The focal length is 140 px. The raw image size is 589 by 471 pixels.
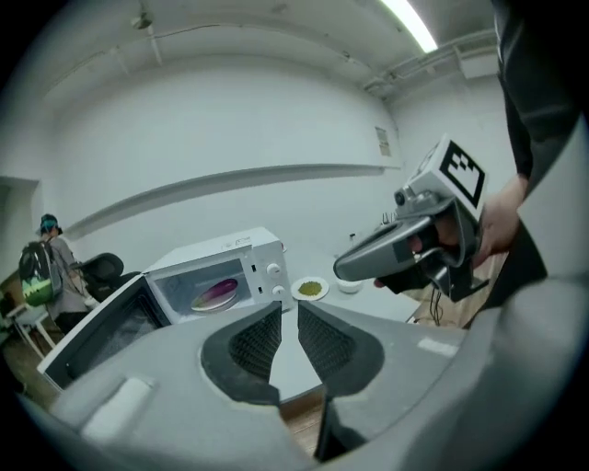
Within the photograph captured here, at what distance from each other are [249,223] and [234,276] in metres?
0.928

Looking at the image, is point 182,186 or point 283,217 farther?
point 283,217

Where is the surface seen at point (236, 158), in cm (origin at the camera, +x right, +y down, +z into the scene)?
(-53.4, -72.8, 120.5)

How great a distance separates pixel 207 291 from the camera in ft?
1.484

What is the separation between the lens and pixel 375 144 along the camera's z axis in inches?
80.23

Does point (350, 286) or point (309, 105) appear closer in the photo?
point (350, 286)

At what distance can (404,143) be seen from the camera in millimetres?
2285

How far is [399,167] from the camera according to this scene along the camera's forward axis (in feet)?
8.155

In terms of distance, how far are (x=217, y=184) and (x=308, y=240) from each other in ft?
4.176

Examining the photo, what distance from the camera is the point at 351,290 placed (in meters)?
0.462

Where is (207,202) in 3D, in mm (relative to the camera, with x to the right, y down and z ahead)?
(-860, -313, 1276)

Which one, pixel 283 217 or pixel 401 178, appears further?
pixel 401 178

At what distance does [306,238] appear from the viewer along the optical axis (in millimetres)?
1816

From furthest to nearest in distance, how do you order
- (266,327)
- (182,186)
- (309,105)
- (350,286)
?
(309,105) > (182,186) > (350,286) > (266,327)

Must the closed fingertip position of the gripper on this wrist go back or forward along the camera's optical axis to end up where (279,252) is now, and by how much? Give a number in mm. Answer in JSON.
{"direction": "forward", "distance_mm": 281}

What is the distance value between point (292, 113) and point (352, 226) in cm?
181.6

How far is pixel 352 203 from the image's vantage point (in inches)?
81.41

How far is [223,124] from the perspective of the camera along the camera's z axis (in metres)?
1.080

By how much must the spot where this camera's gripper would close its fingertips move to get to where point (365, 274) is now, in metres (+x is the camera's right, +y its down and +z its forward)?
(0.064, -0.013, 0.014)

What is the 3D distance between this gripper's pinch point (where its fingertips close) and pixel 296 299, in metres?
0.433

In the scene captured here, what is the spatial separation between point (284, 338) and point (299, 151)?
5.506ft

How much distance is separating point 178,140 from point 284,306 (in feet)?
5.269

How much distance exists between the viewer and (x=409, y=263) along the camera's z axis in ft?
0.324

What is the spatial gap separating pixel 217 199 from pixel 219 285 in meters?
1.119

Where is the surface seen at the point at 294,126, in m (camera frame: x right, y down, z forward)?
(0.023, -1.245, 1.383)

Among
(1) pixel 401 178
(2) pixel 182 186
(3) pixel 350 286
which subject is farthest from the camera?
(1) pixel 401 178

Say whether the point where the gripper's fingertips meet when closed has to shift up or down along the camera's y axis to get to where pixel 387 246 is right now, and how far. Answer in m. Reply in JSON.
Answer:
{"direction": "up", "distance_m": 0.043}
